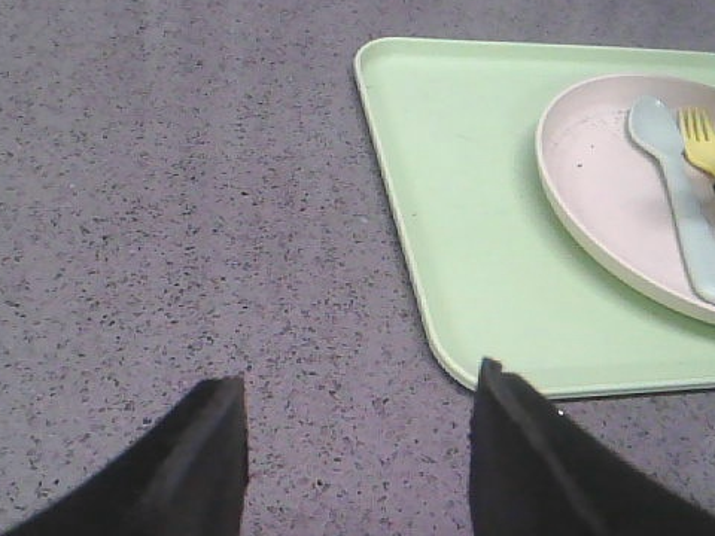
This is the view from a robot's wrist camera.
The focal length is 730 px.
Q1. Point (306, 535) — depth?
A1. around 27.1cm

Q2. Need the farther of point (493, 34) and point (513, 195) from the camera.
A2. point (493, 34)

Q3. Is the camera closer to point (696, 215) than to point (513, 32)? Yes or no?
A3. yes

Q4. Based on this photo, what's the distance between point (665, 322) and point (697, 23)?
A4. around 34.0cm

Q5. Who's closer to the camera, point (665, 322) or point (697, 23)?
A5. point (665, 322)

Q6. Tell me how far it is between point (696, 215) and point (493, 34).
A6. around 20.4cm

